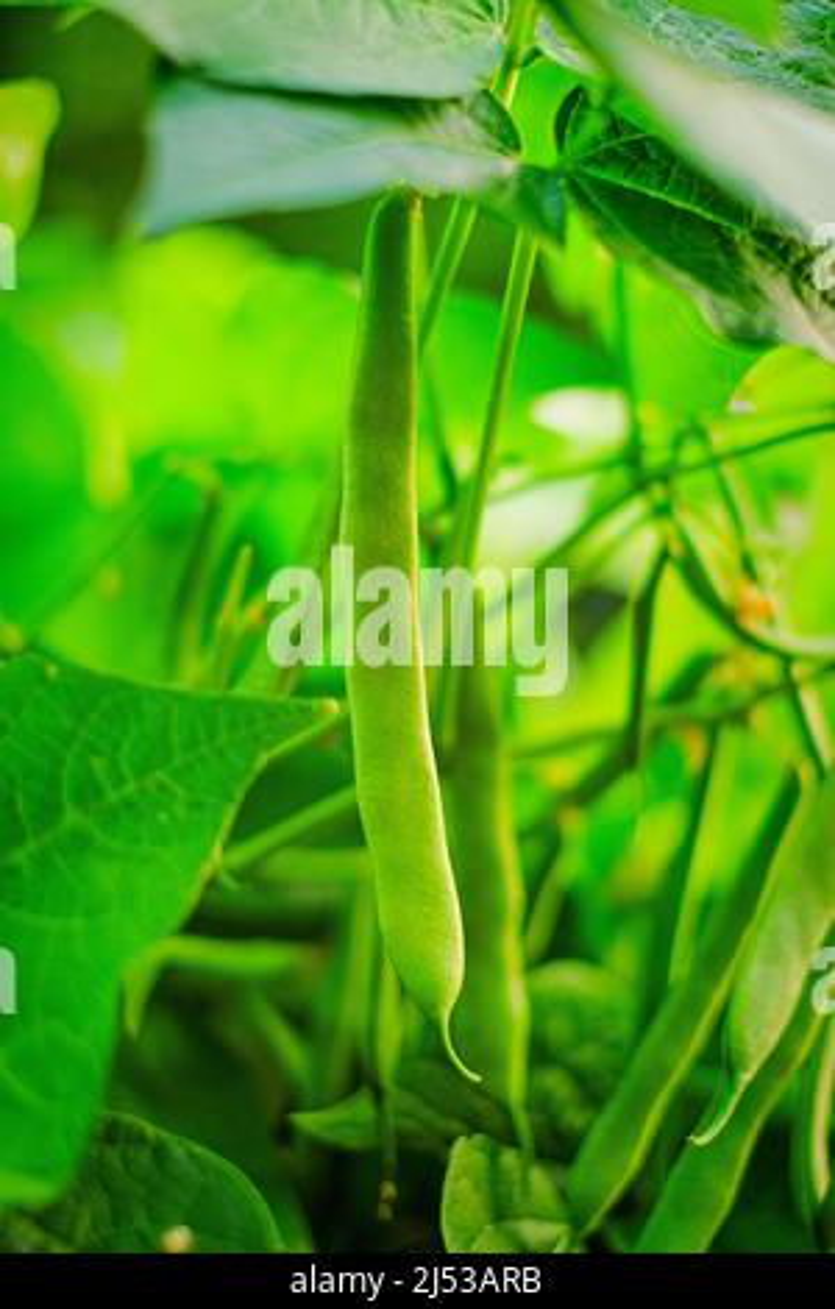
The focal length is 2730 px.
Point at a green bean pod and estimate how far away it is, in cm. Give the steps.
Location: (393, 686)
Edge pixels: (377, 210), (452, 1054)
Apparent span = √((452 - 377)² + (1054 - 210)²) = 847 px
True span ≈ 12.0 cm
Distance from the camera = focal length · true span / apparent span = 2730 · 12.0 / 847 = 38.7 cm
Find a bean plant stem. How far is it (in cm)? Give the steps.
Location: (488, 447)
Edge pixels: (443, 742), (527, 235)
Apparent span = √((527 - 443)² + (742 - 235)²) = 514 px
True span ≈ 8.3 cm
Distance from the camera = focal length · true span / apparent span = 2730 · 8.3 / 514 = 44.1 cm
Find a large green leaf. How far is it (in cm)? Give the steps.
Location: (332, 154)
Edge pixels: (154, 149), (555, 182)
Apparent span = √((555 - 154)² + (182 - 149)²) = 402 px
True span ≈ 5.0 cm
Distance from the camera = focal length · true span / apparent span = 2730 · 5.0 / 402 = 34.0 cm
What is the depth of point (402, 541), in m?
0.390
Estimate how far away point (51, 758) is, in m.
0.391
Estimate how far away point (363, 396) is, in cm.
38.8
